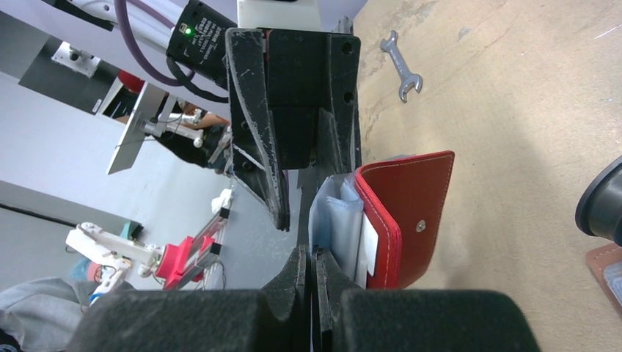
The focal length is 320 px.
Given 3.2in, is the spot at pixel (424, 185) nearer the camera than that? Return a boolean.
false
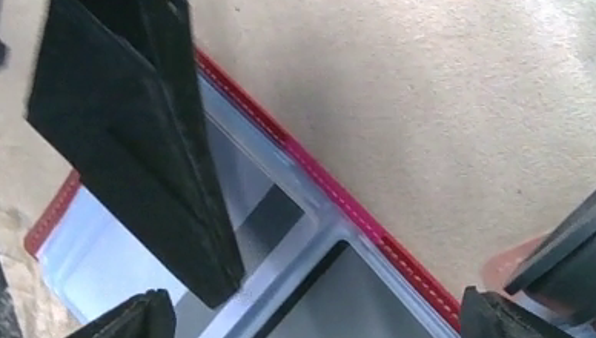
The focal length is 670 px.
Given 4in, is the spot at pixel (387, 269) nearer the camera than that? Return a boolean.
false
